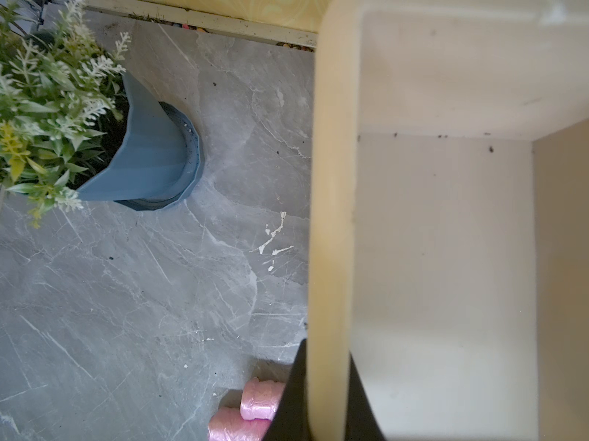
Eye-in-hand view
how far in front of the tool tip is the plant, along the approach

around 115 mm

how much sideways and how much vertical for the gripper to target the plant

left by 180 mm, then up by 83 mm

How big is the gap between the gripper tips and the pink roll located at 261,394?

around 250 mm

